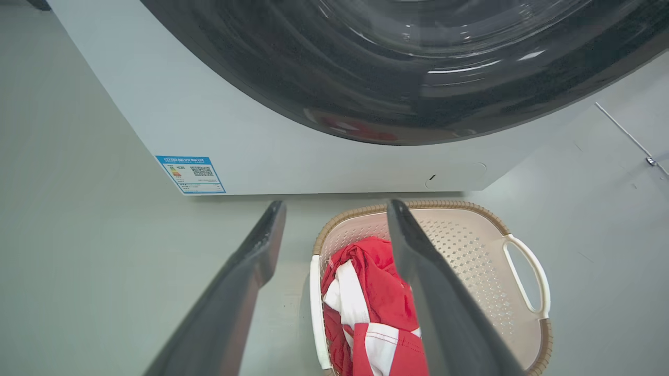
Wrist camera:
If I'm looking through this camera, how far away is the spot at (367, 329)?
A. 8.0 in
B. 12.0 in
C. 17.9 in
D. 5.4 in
B.
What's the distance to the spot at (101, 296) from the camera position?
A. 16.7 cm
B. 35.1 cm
B.
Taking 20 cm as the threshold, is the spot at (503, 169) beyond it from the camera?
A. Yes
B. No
A.
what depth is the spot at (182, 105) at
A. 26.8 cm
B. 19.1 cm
A.
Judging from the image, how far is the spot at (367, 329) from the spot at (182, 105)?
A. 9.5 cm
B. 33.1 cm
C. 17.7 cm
B.
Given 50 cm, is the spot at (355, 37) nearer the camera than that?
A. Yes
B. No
A.
